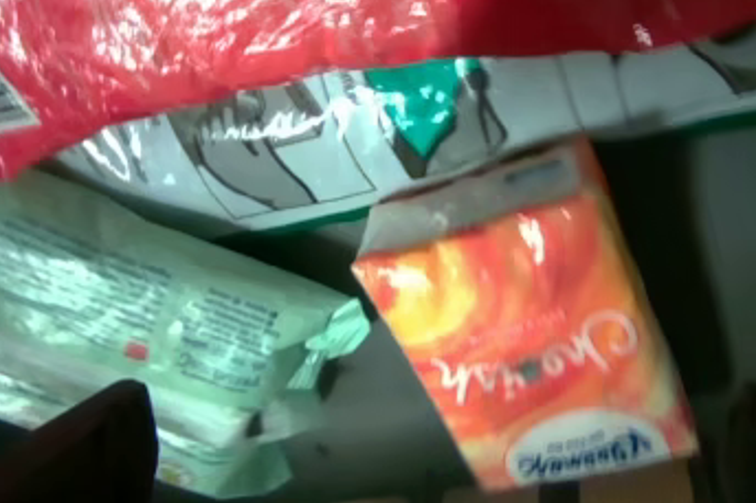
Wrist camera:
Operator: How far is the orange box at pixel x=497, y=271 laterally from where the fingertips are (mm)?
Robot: Close to 13 millimeters right.
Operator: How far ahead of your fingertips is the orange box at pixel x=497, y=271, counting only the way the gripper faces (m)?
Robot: About 0.043 meters, forward only.
